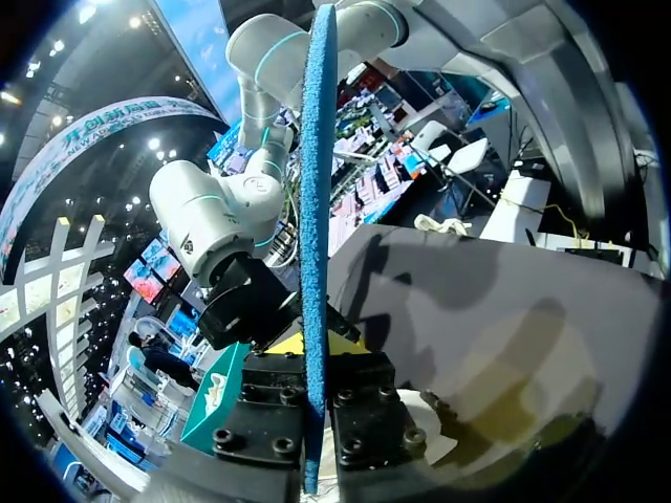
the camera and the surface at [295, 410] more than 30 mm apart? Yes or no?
yes

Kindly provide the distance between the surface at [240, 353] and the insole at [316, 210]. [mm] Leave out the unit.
668

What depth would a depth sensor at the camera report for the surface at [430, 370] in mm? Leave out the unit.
255

